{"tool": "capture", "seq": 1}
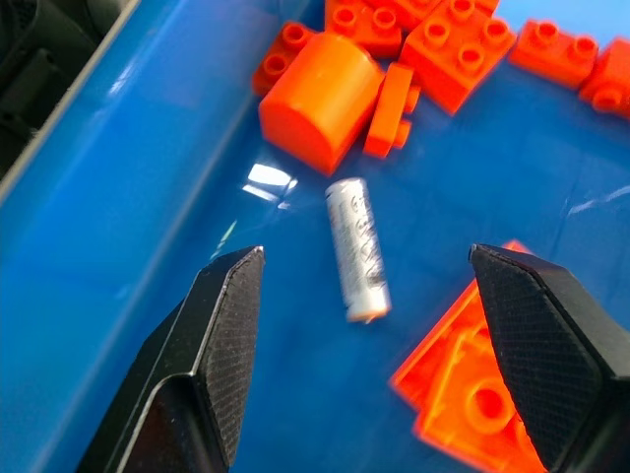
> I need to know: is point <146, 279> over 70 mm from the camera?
Yes.
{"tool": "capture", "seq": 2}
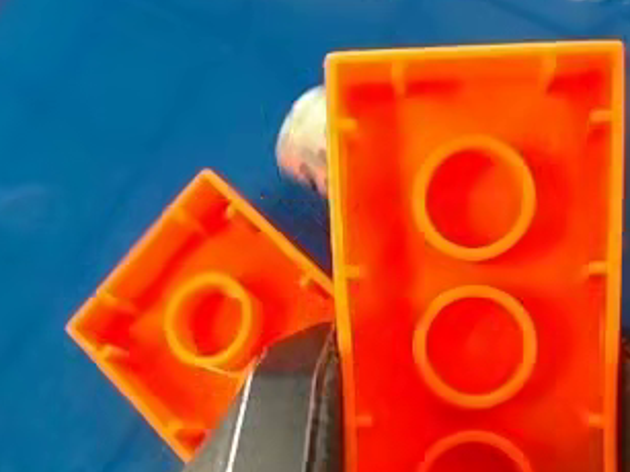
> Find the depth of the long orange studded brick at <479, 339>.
Approximately 90 mm.
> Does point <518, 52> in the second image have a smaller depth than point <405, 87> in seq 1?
Yes.
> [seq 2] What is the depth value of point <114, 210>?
Approximately 134 mm.
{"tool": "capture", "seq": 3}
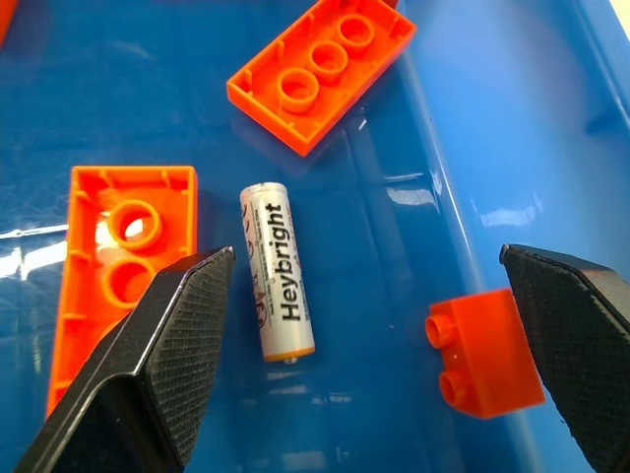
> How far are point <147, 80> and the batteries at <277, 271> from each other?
Approximately 79 mm.
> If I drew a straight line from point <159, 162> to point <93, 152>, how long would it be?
Approximately 20 mm.
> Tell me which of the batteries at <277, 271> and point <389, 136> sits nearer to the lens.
The batteries at <277, 271>.
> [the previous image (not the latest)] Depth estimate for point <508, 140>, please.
Approximately 91 mm.
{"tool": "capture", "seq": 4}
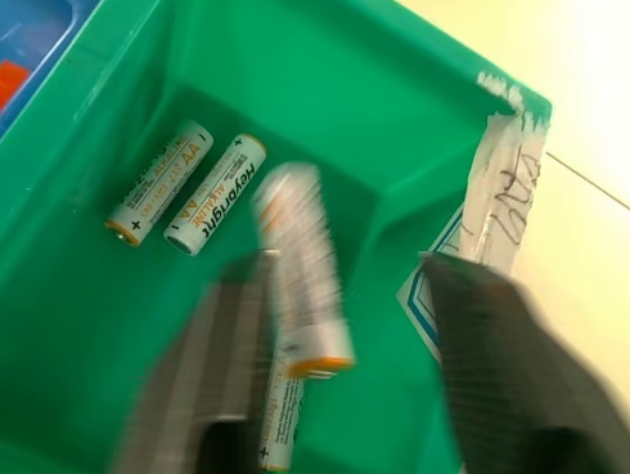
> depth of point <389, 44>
Approximately 146 mm.
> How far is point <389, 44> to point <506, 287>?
Approximately 92 mm.
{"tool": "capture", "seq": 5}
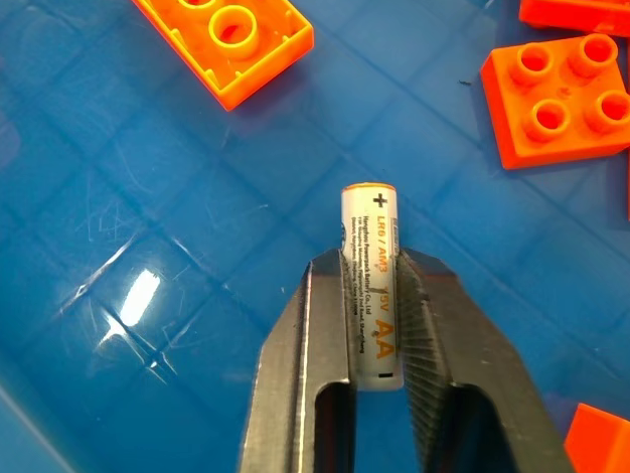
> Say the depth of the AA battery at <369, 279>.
Approximately 91 mm.
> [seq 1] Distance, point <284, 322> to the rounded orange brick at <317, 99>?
Approximately 74 mm.
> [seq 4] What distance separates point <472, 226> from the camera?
Approximately 145 mm.
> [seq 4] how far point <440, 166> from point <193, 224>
Approximately 93 mm.
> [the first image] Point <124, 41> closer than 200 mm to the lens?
Yes.
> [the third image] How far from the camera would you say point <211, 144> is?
Approximately 123 mm.
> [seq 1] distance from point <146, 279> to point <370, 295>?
Approximately 73 mm.
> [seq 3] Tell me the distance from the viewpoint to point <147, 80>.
Approximately 127 mm.
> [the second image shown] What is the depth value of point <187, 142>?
Approximately 134 mm.
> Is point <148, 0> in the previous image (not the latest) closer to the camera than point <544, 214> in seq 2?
No.
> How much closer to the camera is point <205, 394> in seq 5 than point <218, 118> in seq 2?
27 mm.
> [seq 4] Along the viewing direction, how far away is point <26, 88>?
Approximately 115 mm.
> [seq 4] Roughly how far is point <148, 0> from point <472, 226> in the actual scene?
Approximately 103 mm.
